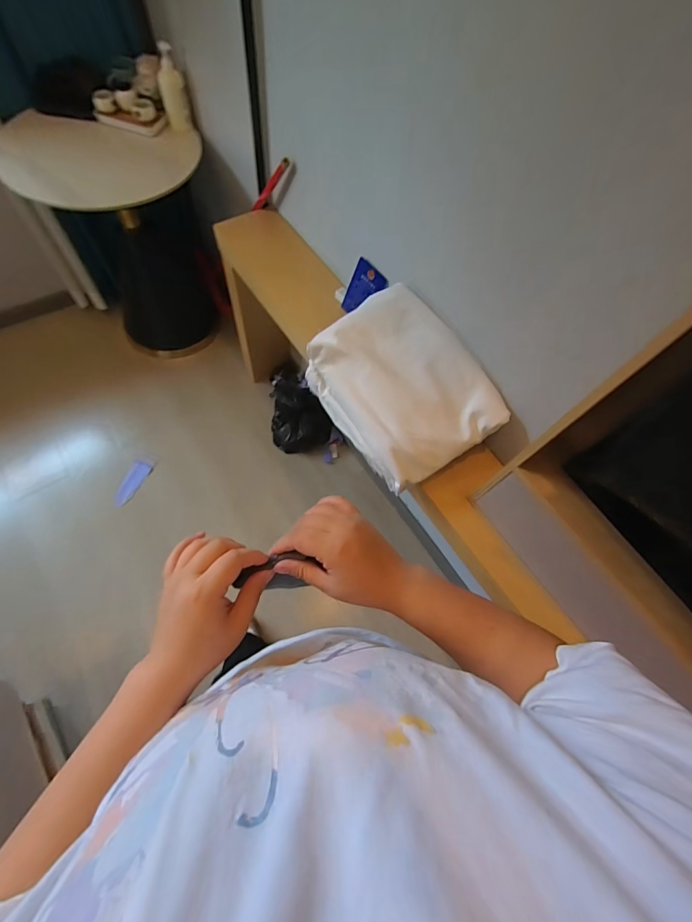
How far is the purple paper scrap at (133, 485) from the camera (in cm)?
154.4
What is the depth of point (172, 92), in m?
1.195
